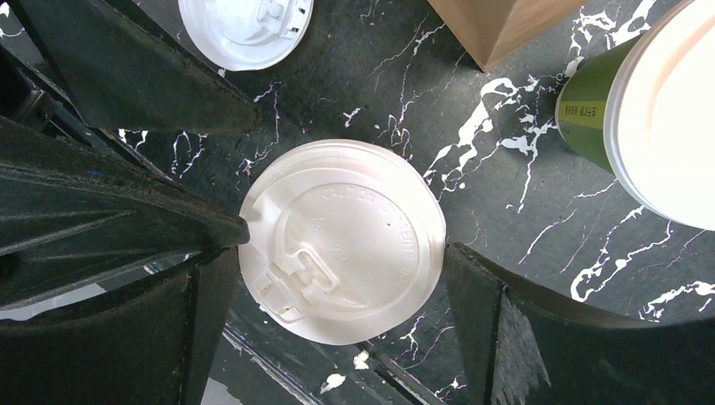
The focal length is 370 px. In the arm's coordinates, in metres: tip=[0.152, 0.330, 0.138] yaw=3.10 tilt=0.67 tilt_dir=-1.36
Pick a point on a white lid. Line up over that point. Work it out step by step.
White lid: pixel (341, 256)
Going straight down, the gripper lands at: (338, 249)
Error right in the picture ≈ 0.001 m
Error up in the picture ≈ -0.002 m
Picture right, in the arm's axes = (cos(yaw), sin(yaw)) = (cos(3.10), sin(3.10)) = (-0.999, 0.042)
Picture up, in the arm's axes = (-sin(yaw), cos(yaw)) = (-0.042, -0.999)
Move = error right × picture right + error up × picture up = 0.001 × (-0.999, 0.042) + (-0.002) × (-0.042, -0.999) = (-0.001, 0.002) m
New position = tip + move = (0.152, 0.330) + (-0.001, 0.002) = (0.151, 0.332) m
Length of the move = √((-0.001)² + 0.002²) = 0.002 m
Already lined up (within 0.02 m)? 0.002 < 0.02, so yes
